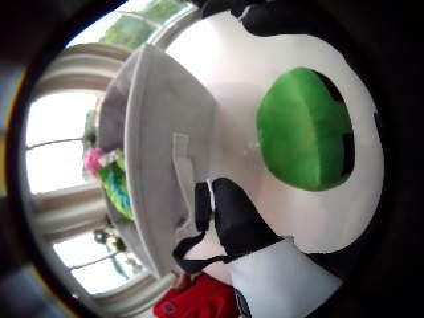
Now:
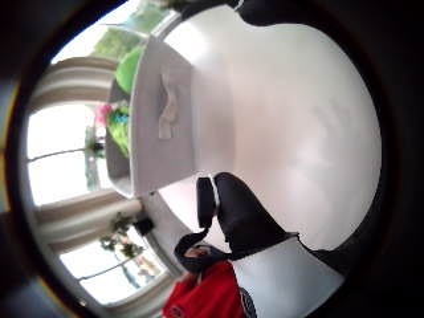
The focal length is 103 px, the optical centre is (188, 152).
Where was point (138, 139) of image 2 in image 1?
[156, 238]
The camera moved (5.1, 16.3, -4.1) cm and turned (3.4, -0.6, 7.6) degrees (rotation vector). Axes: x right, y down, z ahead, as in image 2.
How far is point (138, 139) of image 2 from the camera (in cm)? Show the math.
Same point in image 1: (156, 238)
Lens distortion: too large to triangulate
Depth ~ 15.3 cm
